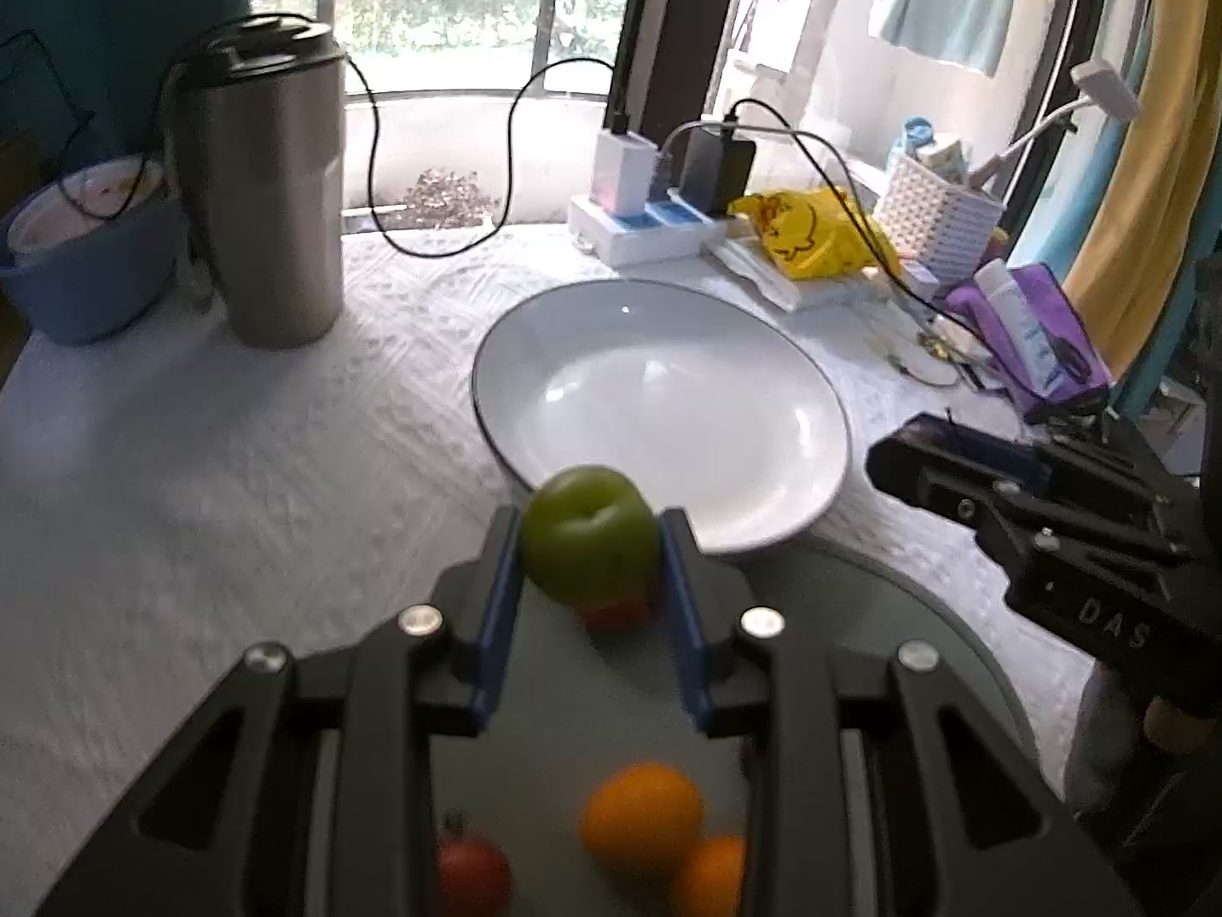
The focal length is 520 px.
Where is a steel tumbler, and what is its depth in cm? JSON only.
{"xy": [267, 185], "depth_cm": 18.9}
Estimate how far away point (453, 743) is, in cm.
13.5
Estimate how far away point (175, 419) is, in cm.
20.1
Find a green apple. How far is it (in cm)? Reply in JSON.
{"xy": [588, 532], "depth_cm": 10.3}
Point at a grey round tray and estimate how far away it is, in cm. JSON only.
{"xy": [557, 697], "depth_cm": 15.3}
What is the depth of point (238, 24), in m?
0.160
